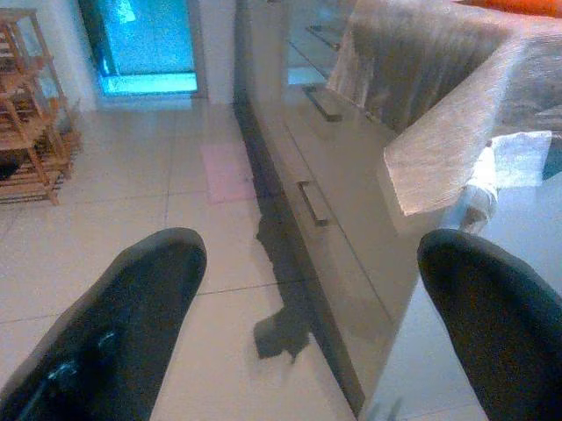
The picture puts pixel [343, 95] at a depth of 568mm.
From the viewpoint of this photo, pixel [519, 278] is 70mm away.
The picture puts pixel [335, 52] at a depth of 655mm.
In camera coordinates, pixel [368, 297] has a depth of 656mm.
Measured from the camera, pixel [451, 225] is 316mm away.
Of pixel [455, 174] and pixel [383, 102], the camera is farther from pixel [383, 102].
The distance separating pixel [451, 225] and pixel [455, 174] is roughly 54mm.
